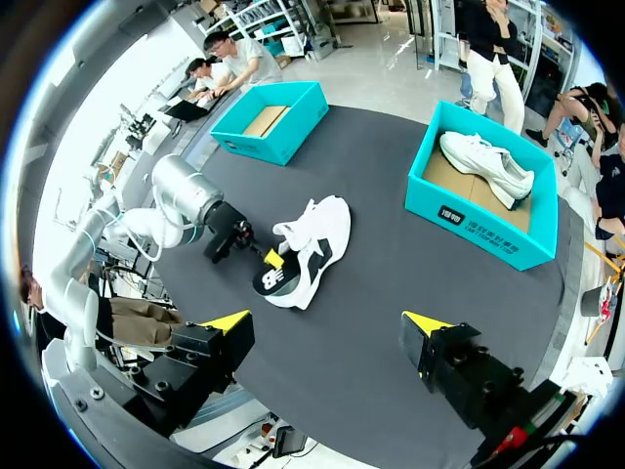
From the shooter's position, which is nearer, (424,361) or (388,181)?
(424,361)

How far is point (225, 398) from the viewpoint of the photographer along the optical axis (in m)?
0.591

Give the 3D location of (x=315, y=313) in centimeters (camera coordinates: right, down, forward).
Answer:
(-2.8, 17.3, 46.7)

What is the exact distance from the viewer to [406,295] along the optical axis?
0.421 metres

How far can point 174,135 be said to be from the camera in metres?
1.161

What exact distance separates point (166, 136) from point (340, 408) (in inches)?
87.90

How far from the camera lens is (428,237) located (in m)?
0.443

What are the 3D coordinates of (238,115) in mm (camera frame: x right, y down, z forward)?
(-388, -544, 714)

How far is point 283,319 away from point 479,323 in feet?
1.569

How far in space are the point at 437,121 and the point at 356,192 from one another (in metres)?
0.310

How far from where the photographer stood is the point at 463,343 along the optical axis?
0.204 ft

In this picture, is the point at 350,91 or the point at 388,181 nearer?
the point at 388,181

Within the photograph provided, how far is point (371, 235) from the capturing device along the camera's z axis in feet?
1.590

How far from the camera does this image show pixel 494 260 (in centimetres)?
37.5

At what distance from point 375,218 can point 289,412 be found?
1.870 feet

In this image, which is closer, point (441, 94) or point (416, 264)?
point (416, 264)

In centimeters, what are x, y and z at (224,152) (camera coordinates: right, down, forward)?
(-46.6, -39.4, 77.9)

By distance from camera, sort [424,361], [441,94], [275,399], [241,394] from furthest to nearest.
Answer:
[441,94] > [241,394] > [275,399] > [424,361]

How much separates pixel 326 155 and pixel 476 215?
0.454 m

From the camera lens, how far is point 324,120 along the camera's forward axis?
0.653 meters

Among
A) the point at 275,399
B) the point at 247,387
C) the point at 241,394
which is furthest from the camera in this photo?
the point at 241,394

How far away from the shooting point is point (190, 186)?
1.194ft
